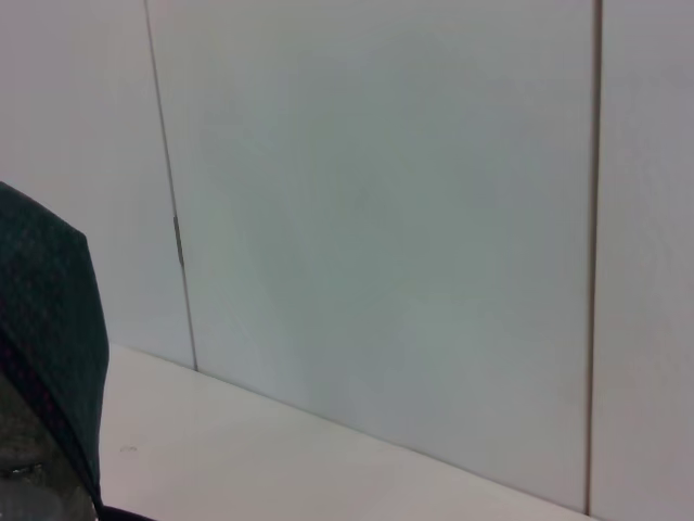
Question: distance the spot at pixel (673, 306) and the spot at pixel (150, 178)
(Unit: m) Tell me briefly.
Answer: I get 0.423m.

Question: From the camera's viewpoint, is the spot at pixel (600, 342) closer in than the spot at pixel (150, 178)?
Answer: Yes.

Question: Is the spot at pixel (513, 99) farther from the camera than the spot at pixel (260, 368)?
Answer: No.

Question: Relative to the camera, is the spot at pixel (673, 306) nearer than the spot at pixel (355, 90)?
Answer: Yes.

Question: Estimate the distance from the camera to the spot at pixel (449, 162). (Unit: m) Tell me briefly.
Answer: Roughly 0.369m.

